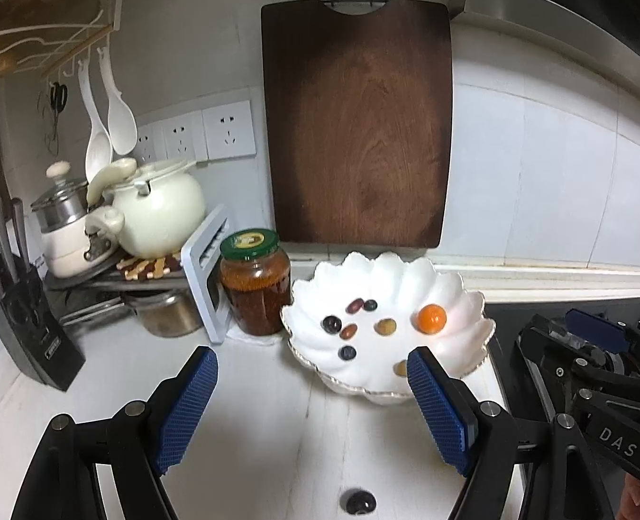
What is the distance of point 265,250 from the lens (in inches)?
14.60

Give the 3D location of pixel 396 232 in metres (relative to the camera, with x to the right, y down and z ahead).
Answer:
(0.120, -0.044, 0.448)

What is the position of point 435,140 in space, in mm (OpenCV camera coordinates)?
(165, -172, 369)

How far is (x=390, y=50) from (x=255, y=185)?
0.993 ft

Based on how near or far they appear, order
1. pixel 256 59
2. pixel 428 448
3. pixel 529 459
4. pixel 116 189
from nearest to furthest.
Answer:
1. pixel 529 459
2. pixel 428 448
3. pixel 116 189
4. pixel 256 59

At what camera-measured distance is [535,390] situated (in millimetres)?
289

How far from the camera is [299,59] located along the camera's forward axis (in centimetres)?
33.7

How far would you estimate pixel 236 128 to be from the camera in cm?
41.8

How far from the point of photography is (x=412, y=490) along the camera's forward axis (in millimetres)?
217

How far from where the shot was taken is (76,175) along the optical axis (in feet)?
1.330

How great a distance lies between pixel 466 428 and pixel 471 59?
472 millimetres

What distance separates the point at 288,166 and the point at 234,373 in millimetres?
310

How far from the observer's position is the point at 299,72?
347 millimetres

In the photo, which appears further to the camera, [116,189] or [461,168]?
[461,168]

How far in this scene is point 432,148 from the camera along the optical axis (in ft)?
1.234

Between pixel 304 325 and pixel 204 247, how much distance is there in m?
0.175

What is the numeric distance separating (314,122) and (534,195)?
1.310 ft

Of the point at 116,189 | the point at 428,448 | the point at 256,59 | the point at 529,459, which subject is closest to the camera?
the point at 529,459

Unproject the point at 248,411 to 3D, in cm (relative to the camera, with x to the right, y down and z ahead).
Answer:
(-8.7, 18.6, 31.6)

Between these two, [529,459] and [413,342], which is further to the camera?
[413,342]

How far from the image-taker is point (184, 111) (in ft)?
1.343

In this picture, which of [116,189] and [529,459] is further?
[116,189]

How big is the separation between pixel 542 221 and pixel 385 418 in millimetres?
448
